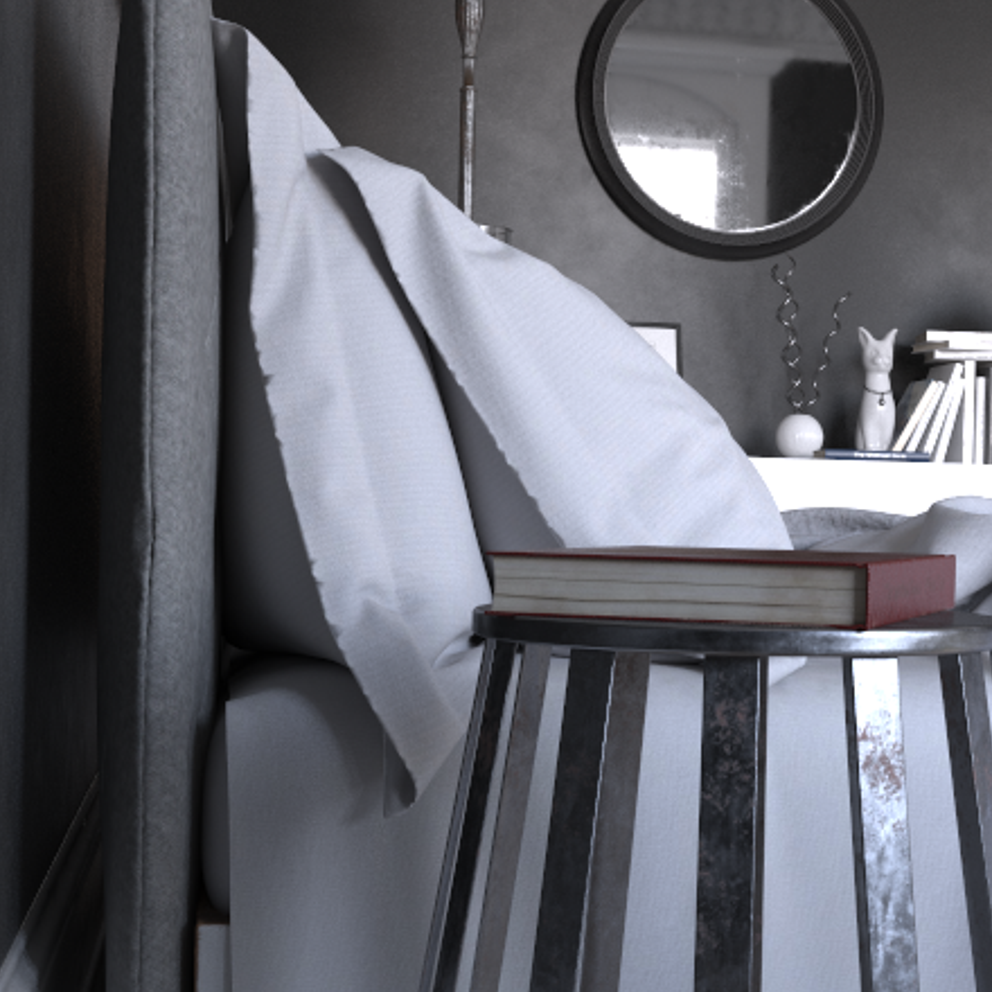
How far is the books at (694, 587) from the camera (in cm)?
152.9
